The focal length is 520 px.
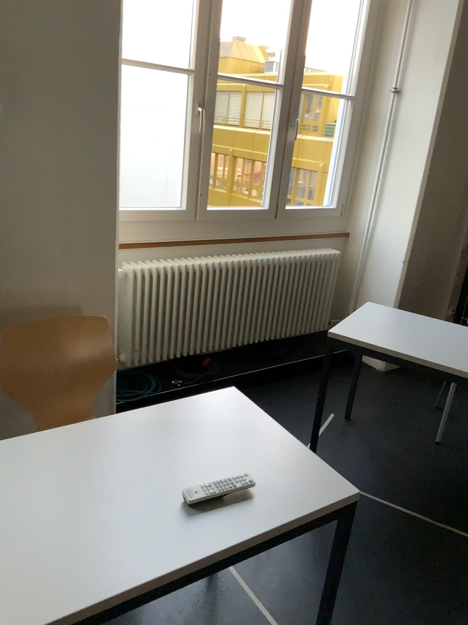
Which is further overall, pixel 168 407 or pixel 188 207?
pixel 188 207

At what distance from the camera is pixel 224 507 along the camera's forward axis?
1227mm

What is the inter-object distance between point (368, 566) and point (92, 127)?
79.8 inches

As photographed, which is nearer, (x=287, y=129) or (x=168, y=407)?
(x=168, y=407)

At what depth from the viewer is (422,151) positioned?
3.29m

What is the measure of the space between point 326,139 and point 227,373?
6.59 ft

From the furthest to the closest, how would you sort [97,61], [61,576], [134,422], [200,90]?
[200,90] → [97,61] → [134,422] → [61,576]

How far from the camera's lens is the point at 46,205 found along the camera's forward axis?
80.6 inches

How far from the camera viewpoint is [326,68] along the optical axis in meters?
3.88

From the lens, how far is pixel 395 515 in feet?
7.60

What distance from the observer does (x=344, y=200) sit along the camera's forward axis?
3.76 metres

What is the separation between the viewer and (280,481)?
1.32 meters

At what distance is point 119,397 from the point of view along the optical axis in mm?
2871

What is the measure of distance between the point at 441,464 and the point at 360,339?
2.98ft

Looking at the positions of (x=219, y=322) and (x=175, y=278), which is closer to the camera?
(x=175, y=278)

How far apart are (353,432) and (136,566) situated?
2.11 meters

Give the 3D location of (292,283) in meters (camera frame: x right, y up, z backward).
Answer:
(0.40, 0.15, -3.51)

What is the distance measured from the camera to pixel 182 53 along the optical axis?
273cm

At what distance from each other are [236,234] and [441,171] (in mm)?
1382

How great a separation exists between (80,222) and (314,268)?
1858 mm

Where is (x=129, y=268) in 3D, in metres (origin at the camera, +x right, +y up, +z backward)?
(-0.56, 0.20, -2.80)

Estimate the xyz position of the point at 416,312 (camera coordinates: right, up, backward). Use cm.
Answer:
(135, -5, -380)

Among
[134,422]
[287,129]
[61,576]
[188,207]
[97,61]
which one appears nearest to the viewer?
[61,576]
